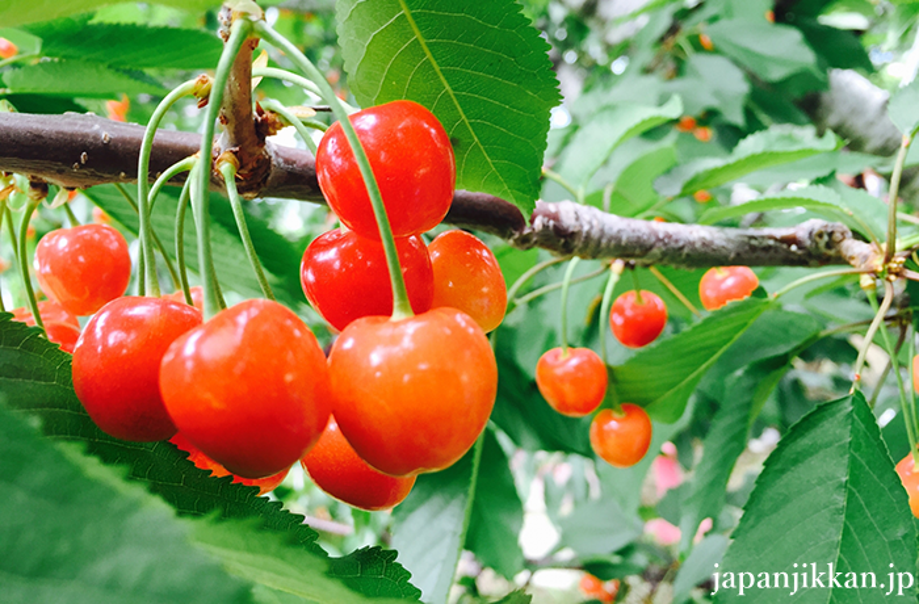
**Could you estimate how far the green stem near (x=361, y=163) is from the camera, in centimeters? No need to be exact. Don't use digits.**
Ten centimetres

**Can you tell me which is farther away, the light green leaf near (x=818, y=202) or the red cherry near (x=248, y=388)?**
The light green leaf

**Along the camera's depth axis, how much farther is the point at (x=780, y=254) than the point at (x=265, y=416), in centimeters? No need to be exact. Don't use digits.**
Sixteen centimetres

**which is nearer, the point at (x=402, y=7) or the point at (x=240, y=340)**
The point at (x=240, y=340)

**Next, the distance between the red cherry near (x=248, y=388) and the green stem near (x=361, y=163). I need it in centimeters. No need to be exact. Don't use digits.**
Three centimetres

